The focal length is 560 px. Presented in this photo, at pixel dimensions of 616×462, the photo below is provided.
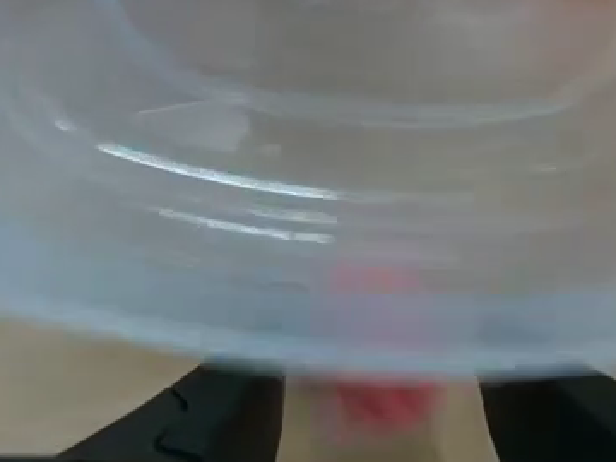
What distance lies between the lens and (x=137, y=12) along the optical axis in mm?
105

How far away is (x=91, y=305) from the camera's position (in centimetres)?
11.1

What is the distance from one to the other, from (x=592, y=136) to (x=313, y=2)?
0.192 ft

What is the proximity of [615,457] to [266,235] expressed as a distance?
2.66 inches

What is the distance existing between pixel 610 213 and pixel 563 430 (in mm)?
52

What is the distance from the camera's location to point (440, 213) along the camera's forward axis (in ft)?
0.343

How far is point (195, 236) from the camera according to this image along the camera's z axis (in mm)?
107

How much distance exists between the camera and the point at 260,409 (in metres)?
0.081

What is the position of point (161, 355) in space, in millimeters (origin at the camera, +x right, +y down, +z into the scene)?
(-29, 25, 113)

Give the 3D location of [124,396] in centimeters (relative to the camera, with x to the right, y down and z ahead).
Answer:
(-3.9, 3.5, 11.9)

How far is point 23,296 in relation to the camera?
0.368ft

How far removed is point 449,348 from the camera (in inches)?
4.25

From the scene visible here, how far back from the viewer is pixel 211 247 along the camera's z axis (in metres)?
0.107

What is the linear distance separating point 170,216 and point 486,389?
66 millimetres

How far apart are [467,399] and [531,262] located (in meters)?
0.033

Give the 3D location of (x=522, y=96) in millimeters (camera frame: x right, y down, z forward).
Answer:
(41, -25, 103)

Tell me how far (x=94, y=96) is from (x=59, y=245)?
0.029 metres

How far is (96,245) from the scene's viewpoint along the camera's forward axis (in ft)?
0.354
